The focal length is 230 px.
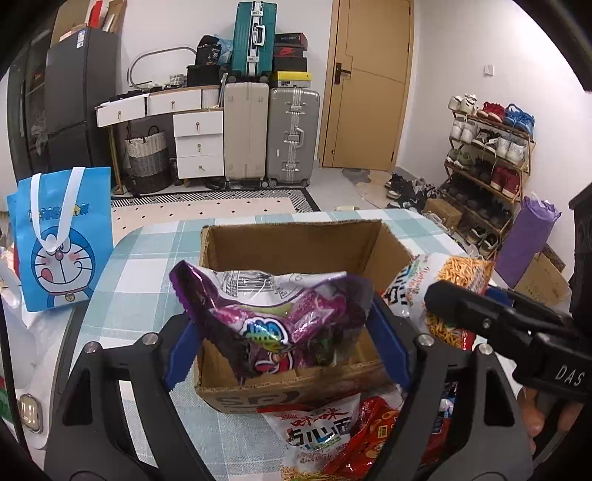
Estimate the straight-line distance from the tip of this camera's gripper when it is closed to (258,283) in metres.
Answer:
0.031

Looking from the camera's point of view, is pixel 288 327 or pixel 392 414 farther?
pixel 392 414

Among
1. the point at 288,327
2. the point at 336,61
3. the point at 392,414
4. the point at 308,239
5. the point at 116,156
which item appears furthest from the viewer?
the point at 336,61

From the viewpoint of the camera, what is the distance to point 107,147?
1.358 m

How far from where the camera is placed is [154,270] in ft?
1.047

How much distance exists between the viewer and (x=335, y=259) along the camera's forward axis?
10.85 inches

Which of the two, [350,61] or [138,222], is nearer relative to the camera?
[138,222]

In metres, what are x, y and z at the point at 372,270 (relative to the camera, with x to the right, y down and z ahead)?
(0.105, 0.047, 0.273)

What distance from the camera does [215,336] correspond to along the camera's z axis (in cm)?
9.4

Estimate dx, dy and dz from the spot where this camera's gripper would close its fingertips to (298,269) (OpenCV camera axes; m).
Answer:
(0.011, 0.009, 0.143)

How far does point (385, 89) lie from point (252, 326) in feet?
8.972

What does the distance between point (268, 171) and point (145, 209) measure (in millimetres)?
944

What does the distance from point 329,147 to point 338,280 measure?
2.363m

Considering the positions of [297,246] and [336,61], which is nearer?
[297,246]

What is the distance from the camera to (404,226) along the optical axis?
0.489 m

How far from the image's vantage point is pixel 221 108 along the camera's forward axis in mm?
1360

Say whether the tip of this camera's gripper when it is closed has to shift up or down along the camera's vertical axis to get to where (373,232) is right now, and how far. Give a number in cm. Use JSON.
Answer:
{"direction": "up", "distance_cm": 3.6}

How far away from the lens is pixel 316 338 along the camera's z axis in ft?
0.320

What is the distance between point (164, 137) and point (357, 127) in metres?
1.891

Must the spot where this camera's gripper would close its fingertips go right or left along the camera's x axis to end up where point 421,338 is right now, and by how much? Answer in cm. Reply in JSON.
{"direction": "right", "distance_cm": 4.9}

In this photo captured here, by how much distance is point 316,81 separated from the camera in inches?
71.95

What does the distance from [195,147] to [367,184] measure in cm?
154.1

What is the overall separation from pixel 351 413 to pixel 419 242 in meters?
0.404

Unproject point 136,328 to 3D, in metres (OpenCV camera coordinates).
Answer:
(-0.197, 0.123, 0.228)

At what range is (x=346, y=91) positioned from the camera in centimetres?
193.7

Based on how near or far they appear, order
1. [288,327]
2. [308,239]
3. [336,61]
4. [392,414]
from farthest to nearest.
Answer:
[336,61]
[308,239]
[392,414]
[288,327]

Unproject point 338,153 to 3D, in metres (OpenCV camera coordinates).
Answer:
(0.528, -0.857, 2.298)
